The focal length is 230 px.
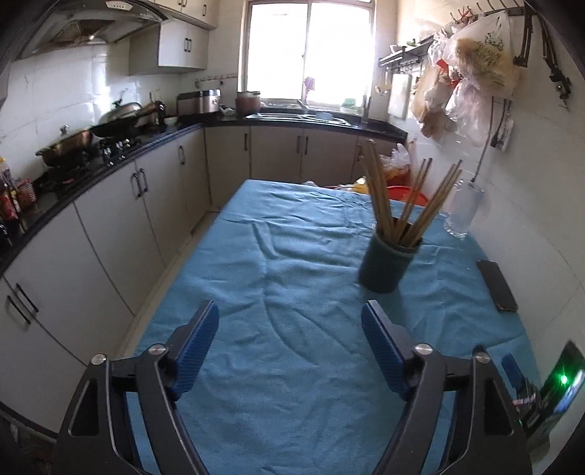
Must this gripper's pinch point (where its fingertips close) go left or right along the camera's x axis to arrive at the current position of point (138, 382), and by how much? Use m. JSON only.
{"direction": "left", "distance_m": 0.052}

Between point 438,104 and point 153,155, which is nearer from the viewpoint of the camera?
point 438,104

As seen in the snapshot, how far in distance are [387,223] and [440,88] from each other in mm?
935

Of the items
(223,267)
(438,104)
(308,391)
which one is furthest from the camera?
(438,104)

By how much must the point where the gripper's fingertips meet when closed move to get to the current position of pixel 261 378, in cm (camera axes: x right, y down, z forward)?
(-3.4, 12.0, 9.3)

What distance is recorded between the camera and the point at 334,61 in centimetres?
147.2

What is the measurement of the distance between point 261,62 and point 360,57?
89.0 centimetres

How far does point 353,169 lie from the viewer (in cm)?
147.2

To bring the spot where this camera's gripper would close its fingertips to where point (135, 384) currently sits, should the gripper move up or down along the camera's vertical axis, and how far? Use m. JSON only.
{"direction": "down", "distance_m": 0.019}

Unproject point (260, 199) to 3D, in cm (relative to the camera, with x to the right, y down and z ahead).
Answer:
(-7.8, -11.1, 55.7)

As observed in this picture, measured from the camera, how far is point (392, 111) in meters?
1.414

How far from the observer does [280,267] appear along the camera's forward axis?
374 mm

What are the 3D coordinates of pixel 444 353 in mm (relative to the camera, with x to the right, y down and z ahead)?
(229, 163, 247)

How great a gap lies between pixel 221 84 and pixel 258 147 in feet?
2.922

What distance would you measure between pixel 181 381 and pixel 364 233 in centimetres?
45.8

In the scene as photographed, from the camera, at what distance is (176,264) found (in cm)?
132.8

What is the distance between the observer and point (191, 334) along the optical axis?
0.083m

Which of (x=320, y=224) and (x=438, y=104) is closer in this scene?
(x=320, y=224)

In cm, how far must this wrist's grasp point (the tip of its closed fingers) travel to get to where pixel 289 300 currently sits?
19.6

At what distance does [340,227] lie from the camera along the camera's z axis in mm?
482

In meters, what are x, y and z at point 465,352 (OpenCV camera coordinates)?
(0.274, 0.171, 0.242)

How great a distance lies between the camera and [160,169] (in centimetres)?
101.9

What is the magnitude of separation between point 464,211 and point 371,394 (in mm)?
525

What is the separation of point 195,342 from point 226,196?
178.0 cm

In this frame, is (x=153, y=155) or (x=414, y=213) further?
(x=153, y=155)

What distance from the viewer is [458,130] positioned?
26.96 inches

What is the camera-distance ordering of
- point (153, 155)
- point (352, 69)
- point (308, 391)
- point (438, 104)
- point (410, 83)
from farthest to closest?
point (352, 69) > point (410, 83) > point (153, 155) > point (438, 104) > point (308, 391)
